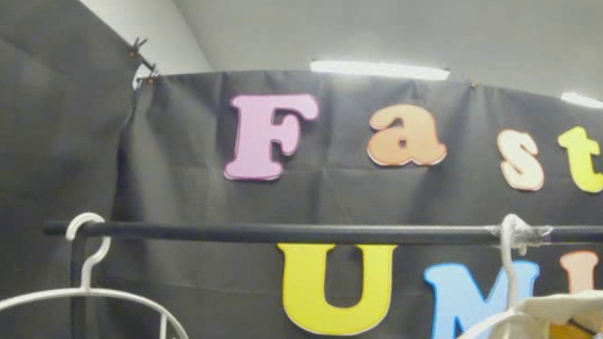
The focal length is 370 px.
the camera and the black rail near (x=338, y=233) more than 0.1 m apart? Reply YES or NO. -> YES
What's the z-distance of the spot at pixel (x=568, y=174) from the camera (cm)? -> 89.7 cm
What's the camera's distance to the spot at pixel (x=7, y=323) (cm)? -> 54.0 cm
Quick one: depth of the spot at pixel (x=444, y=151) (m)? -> 1.095 m
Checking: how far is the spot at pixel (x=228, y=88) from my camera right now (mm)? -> 1227 mm
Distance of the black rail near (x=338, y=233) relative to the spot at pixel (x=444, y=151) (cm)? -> 91.0 cm
